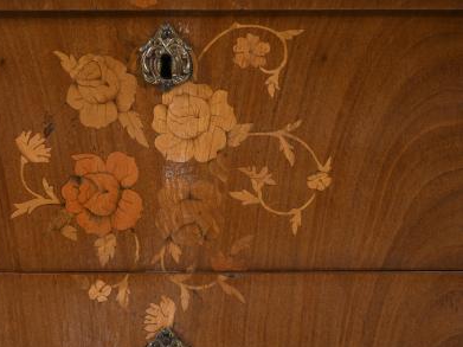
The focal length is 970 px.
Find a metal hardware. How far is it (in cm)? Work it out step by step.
Position in the image: (166, 59)
Edge pixels: (165, 24), (168, 89)
Apparent span = sqrt((168 - 165)**2 + (89 - 24)**2) = 65 px
Real span ~ 4.9 cm
Distance = focal length * real span / apparent span = 970 * 4.9 / 65 = 73.1 cm
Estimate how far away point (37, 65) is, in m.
0.730
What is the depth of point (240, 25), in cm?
72.4
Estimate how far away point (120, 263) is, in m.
0.755
